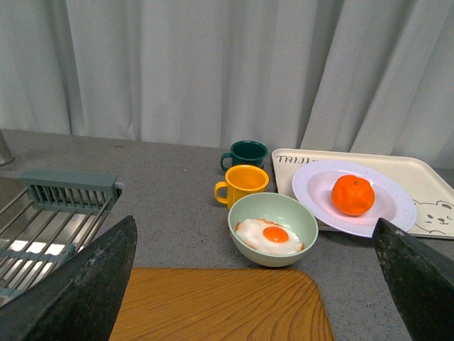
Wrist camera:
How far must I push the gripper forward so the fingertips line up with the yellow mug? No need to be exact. 370 millimeters.
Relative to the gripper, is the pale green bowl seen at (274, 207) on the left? No.
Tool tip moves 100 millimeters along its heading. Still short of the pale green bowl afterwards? Yes.
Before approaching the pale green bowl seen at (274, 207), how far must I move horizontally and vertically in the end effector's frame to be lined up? Right by 71 millimeters and down by 218 millimeters.
